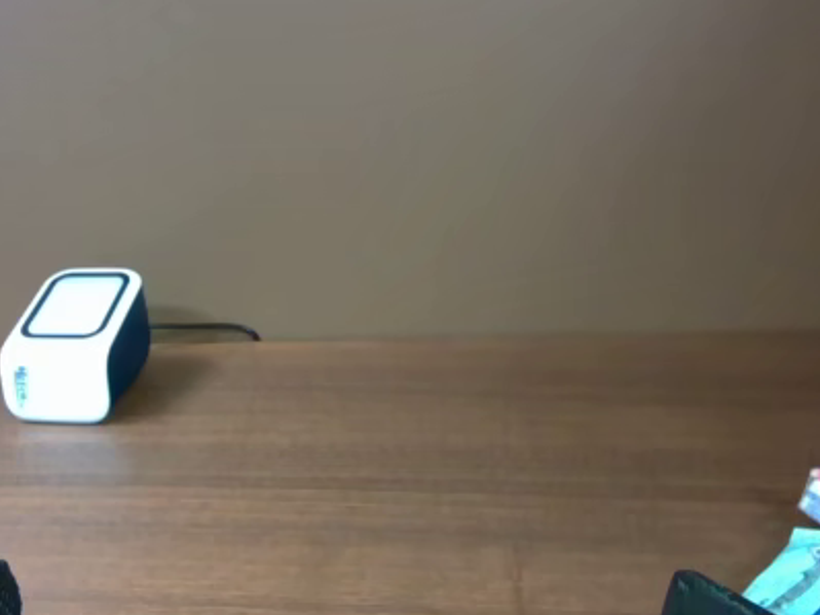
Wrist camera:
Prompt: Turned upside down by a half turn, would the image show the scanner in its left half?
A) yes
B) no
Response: B

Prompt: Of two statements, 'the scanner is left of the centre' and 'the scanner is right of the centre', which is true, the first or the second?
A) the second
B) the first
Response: B

